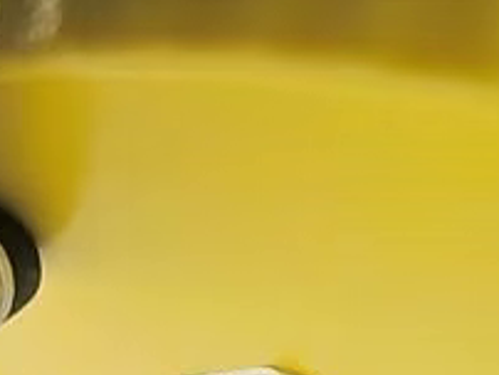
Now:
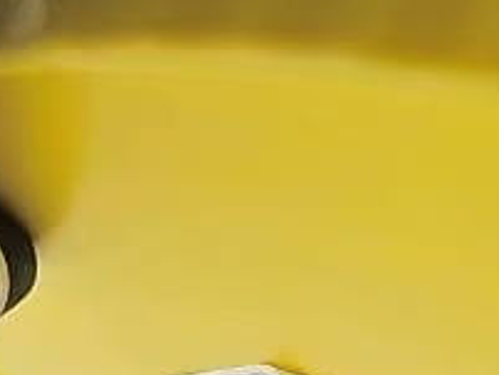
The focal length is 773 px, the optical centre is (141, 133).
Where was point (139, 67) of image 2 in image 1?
moved
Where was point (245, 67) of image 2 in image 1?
moved
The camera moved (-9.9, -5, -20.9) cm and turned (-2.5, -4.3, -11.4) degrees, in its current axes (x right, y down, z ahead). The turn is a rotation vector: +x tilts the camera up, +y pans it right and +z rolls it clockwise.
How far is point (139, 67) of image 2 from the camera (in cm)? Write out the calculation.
Same point in image 1: it moved, so can't triangulate
Estimated depth ≈ 7.0 cm
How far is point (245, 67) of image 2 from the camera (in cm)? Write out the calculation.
Same point in image 1: it moved, so can't triangulate
Estimated depth ≈ 6.4 cm
